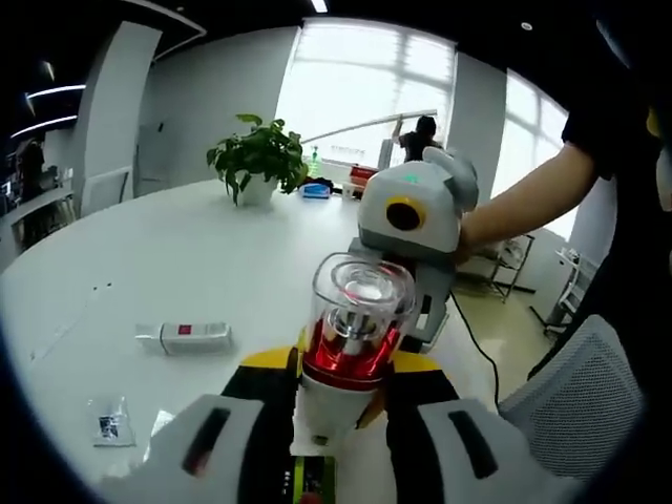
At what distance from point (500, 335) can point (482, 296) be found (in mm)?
656

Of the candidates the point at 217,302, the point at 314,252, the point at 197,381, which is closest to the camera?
the point at 197,381

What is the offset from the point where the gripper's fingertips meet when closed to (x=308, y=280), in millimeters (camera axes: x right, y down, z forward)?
(-54, 1, 256)

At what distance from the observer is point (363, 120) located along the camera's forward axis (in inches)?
76.26

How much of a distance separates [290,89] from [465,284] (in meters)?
2.90

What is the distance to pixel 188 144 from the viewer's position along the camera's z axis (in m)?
2.04

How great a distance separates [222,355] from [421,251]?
0.23m

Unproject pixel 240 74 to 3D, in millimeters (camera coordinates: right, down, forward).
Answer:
(-1145, -2032, 1737)

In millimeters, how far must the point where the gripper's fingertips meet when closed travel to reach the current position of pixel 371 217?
83

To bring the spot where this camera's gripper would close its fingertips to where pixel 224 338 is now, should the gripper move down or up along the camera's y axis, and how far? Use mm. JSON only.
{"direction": "down", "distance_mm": 41}

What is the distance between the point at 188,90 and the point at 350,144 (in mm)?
2311

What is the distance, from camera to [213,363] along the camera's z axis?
18.6cm

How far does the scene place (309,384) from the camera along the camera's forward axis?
0.09 meters

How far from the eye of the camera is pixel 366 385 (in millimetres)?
82

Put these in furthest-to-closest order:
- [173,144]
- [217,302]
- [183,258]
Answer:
[173,144] → [183,258] → [217,302]

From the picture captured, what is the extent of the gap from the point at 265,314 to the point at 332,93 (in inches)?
90.82

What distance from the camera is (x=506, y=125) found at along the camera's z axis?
166.5cm

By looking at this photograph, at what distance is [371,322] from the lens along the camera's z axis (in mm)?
83

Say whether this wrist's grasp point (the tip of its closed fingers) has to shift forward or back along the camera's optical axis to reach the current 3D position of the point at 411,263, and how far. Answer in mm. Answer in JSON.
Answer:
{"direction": "forward", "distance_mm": 44}

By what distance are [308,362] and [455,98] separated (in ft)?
8.41

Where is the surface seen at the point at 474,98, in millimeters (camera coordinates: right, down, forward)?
(1422, -1630, 1617)

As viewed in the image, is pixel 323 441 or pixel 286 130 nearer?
pixel 323 441

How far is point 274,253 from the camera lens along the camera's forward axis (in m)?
0.45

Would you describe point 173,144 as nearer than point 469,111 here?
No

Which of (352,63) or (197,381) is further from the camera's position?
(352,63)

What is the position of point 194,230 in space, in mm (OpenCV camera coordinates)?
(-371, -52, 474)

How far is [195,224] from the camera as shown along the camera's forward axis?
511 mm
